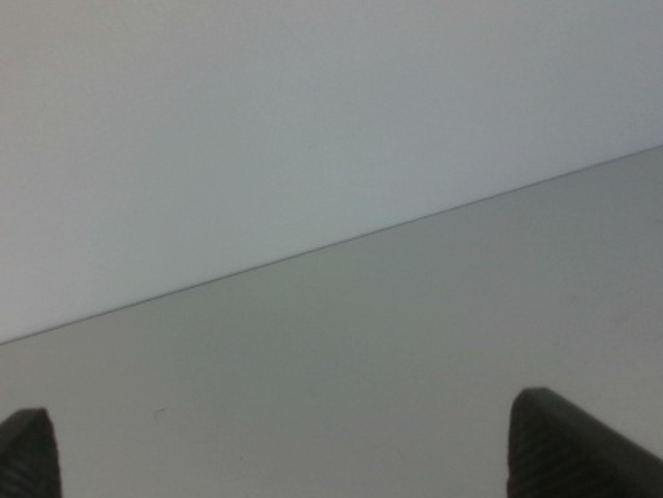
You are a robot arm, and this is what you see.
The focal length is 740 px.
which one closer to camera, the spot at (187, 274) or the spot at (184, 120)?
Options: the spot at (184, 120) | the spot at (187, 274)
the spot at (184, 120)

Could you estimate how far the spot at (149, 205) is from the camera?
Options: 79.2 centimeters | 55.6 centimeters
55.6 centimeters

I need to know which of the spot at (372, 266) and the spot at (64, 452) is farther from the camera.
Options: the spot at (64, 452) | the spot at (372, 266)
the spot at (372, 266)

Determine the distance from the spot at (149, 205) to the spot at (184, 120).
Options: 25.1 centimeters | 7.6 centimeters | 13.8 centimeters | 4.2 centimeters
7.6 centimeters

Estimate the real-world distance between the spot at (372, 266) and the spot at (64, 452).
Options: 59.9 centimeters | 20.0 centimeters | 41.6 centimeters | 28.8 centimeters
28.8 centimeters

